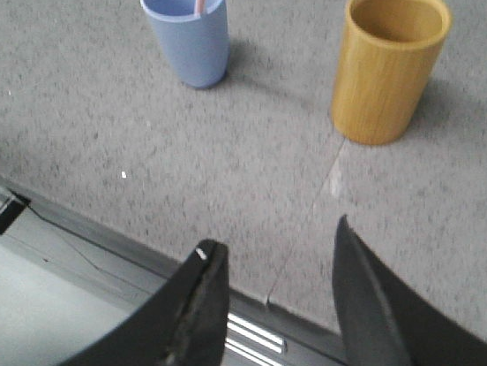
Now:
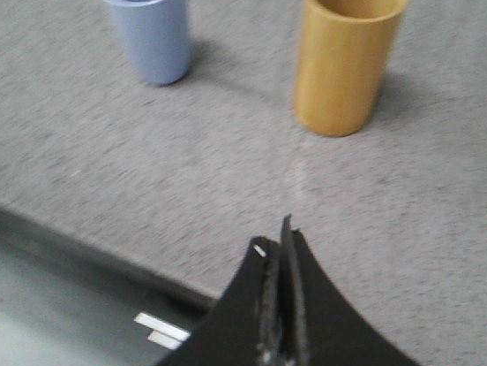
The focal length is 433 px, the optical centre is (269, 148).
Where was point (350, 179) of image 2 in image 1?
[388, 189]
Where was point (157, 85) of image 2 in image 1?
[196, 88]
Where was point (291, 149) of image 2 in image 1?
[329, 157]
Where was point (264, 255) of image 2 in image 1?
on the gripper
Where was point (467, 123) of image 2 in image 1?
out of view
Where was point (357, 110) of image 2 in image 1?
[398, 121]
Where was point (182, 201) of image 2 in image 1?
[223, 207]
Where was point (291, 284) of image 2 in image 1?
on the gripper
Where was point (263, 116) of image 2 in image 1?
[301, 122]
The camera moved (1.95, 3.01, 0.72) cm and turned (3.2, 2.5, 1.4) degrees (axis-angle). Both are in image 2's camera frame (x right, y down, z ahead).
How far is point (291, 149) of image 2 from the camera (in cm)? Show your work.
In image 1: (329, 157)
Lens distortion: small
With the camera's turn undone = (329, 157) rotated by (-3.2, -2.5, -1.4) degrees = (310, 180)
Parallax in y = 180 - 149 = 31 px
Pixels from centre = 180 - 148 = 32 px
Depth = (focal length * move down - pixels from centre * move ahead) / parallax = (433 * 3.01 - 32 * 0.72) / 31 = (1303.33 - 23.04) / 31 = 1280.29 / 31 = 41.3 cm
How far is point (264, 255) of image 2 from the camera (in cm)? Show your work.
In image 1: it moves with the camera, so can't triangulate
Depth: about 9.9 cm
